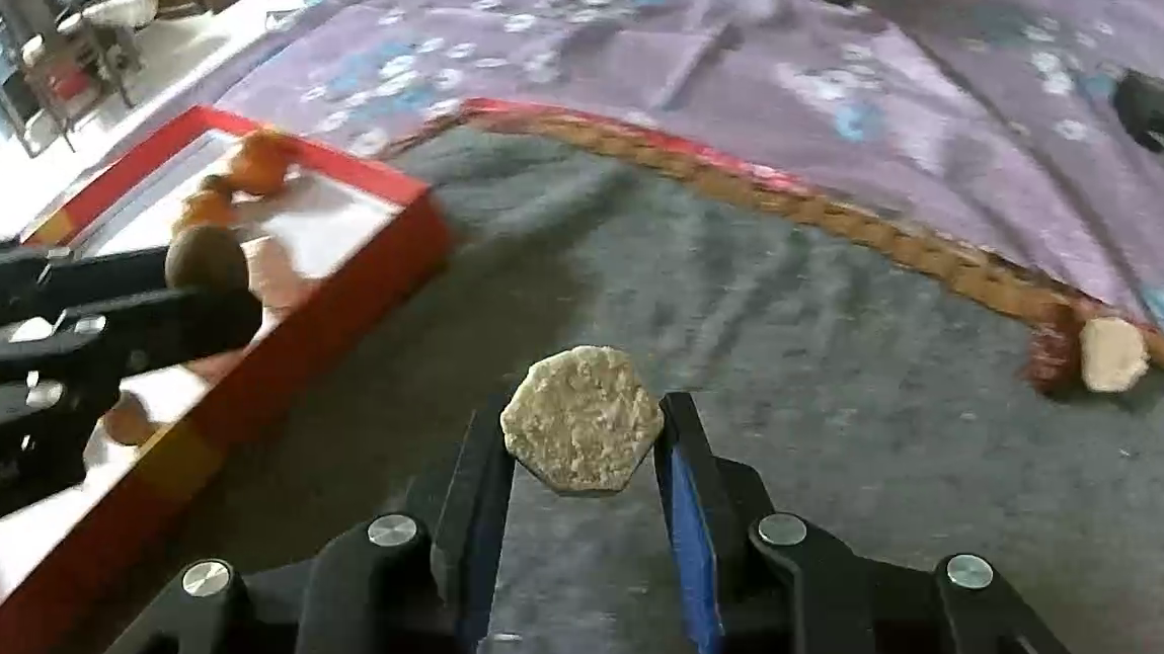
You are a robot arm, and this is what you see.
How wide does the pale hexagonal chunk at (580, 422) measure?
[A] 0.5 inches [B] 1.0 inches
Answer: B
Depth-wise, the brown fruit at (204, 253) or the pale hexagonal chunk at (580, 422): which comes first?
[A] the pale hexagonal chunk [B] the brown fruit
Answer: A
